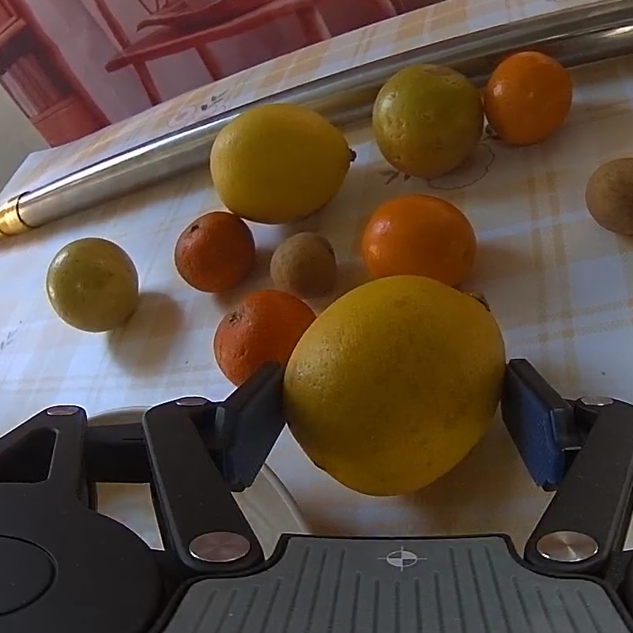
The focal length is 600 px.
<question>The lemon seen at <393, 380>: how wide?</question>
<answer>44 mm</answer>
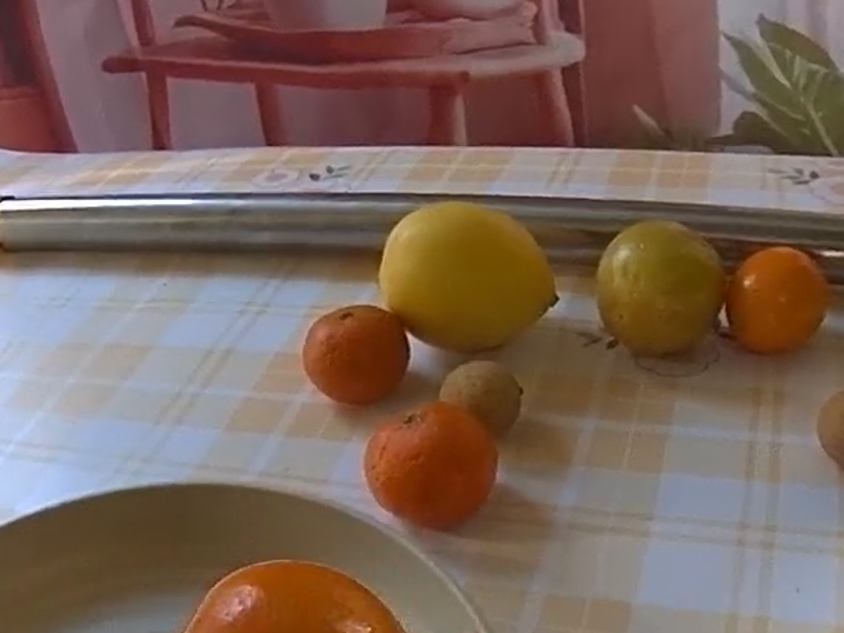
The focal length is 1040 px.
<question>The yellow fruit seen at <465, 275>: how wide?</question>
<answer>59 mm</answer>
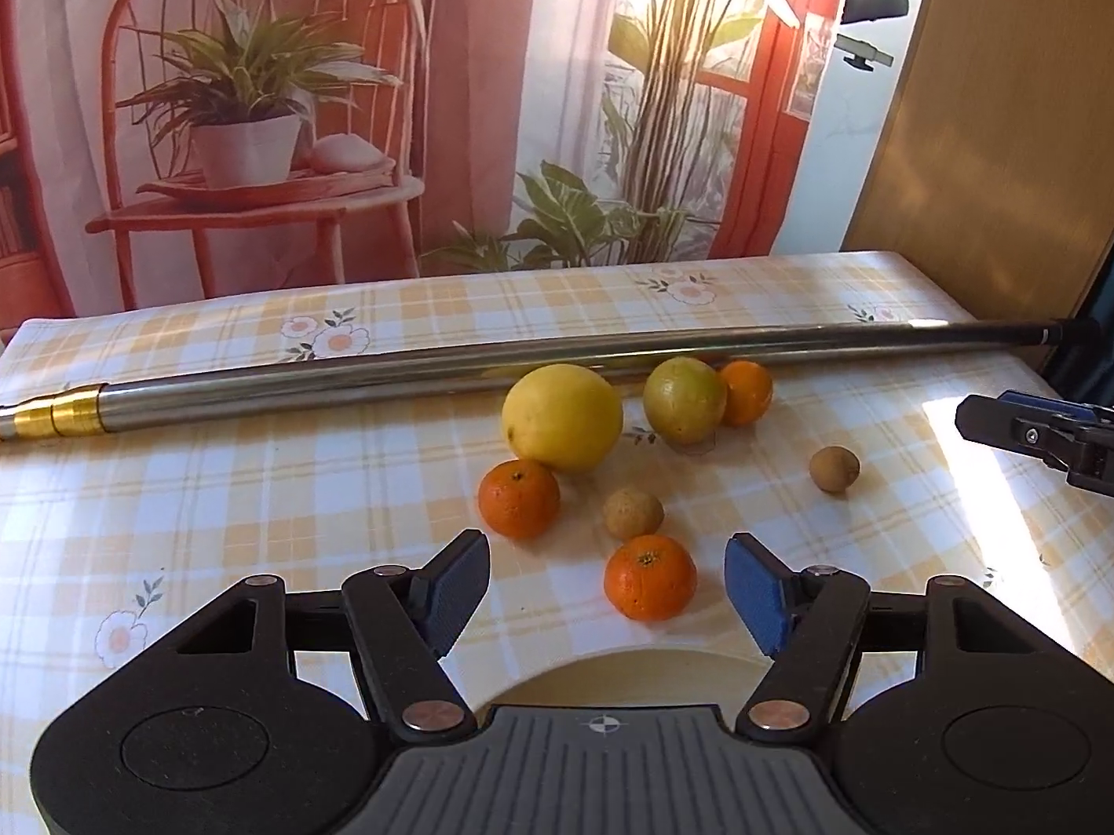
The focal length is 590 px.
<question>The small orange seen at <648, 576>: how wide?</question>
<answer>39 mm</answer>
